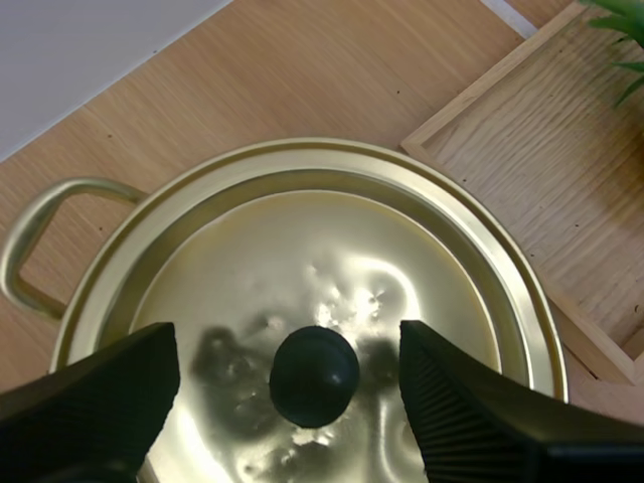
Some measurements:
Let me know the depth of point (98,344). 13.1 cm.
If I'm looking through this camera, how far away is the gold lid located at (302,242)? 14.4 cm.
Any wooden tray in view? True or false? True.
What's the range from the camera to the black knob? 10.3 cm.
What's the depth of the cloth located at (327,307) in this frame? No cloth in view, so I can't say.
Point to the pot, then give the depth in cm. (302,148), 14.8 cm
